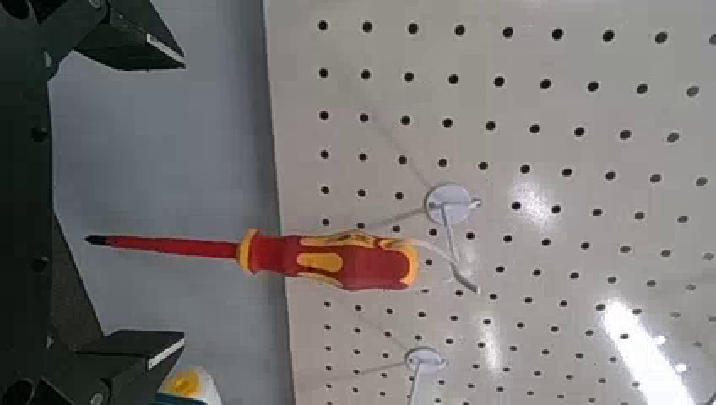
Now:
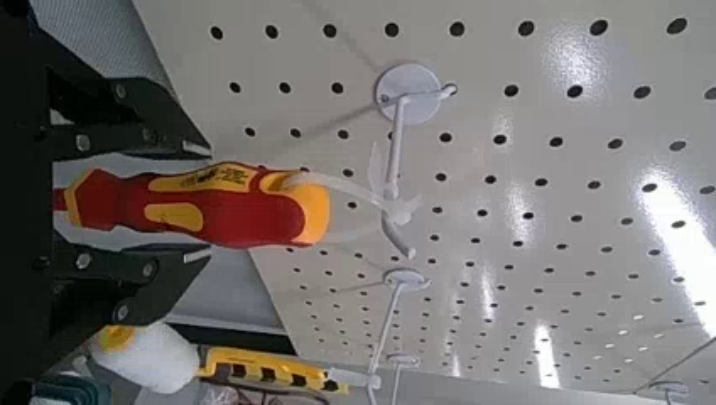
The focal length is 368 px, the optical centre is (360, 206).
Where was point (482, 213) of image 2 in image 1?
[493, 296]
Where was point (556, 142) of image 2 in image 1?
[546, 243]
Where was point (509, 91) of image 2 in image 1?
[514, 206]
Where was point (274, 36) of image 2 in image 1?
[364, 160]
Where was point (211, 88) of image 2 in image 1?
[306, 188]
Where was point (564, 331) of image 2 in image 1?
out of view
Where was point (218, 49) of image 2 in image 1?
[322, 164]
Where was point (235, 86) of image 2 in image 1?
[325, 189]
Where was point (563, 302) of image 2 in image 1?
[558, 387]
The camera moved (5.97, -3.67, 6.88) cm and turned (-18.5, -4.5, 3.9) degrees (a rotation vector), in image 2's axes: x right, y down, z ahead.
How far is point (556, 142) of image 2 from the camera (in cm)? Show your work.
In image 1: (546, 243)
Lens distortion: small
Corrected for the turn = (546, 243) rotated by (18.5, 4.5, -3.9) degrees = (588, 107)
Shift in y = 107 - 142 = -35 px
Pixels from centre = 107 - 206 = -99 px
Depth = (focal length × move down - pixels from centre × move ahead) / shift = (368 × (-3.67) - (-99) × 6.88) / (-35) = (-1350.56 - (-681.12)) / (-35) = -669.44 / (-35) = 19.1 cm
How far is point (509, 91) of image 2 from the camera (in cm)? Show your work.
In image 1: (514, 206)
Lens distortion: small
Corrected for the turn = (514, 206) rotated by (18.5, 4.5, -3.9) degrees = (555, 67)
Shift in x = 555 - 509 = 46 px
Pixels from centre = 555 - 360 = 195 px
Depth = (focal length × move right - pixels from centre × move ahead) / shift = (368 × 5.97 - 195 × 6.88) / 46 = (2196.96 - 1341.6) / 46 = 855.36 / 46 = 18.6 cm
